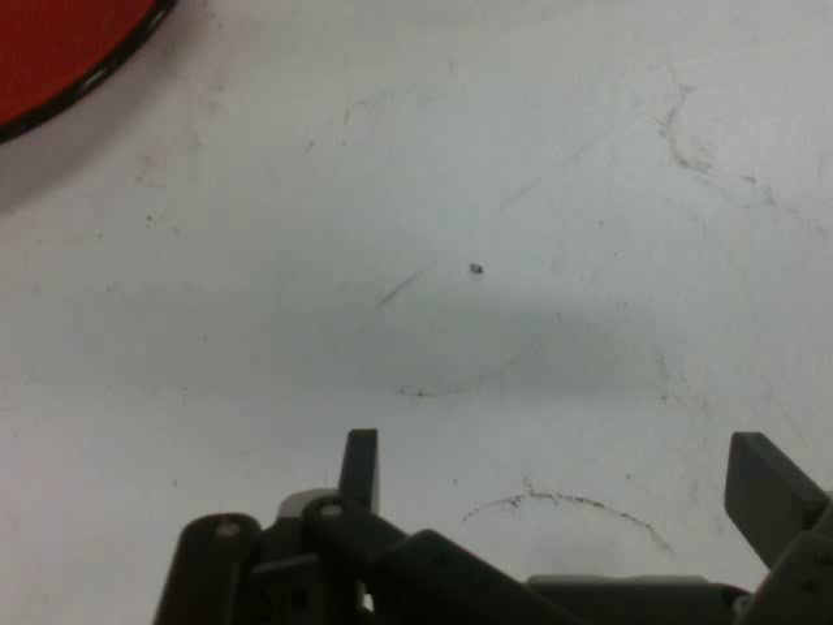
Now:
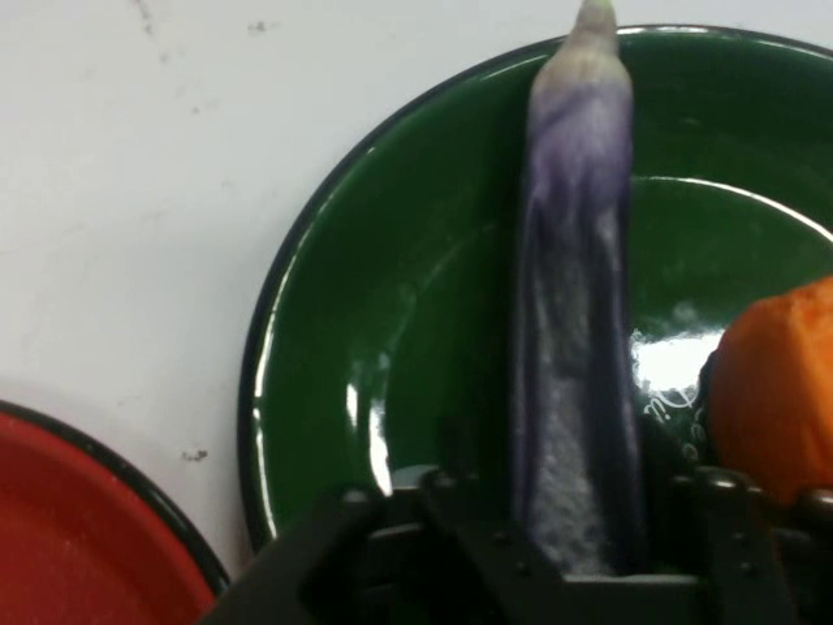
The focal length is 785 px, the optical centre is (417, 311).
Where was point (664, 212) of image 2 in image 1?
out of view
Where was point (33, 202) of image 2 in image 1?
out of view
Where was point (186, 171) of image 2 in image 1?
out of view
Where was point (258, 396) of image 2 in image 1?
out of view
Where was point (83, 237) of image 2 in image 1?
out of view
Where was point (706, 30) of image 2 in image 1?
out of view
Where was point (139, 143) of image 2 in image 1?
out of view
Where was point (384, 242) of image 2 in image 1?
out of view
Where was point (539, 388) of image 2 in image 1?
out of view
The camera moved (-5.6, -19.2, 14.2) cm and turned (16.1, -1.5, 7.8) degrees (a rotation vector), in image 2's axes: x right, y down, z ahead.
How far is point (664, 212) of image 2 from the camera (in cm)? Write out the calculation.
Match in image 1: out of view, so can't triangulate
Depth ~ 25.2 cm
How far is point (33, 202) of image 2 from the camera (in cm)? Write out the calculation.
Match in image 1: out of view, so can't triangulate
Depth ~ 27.7 cm
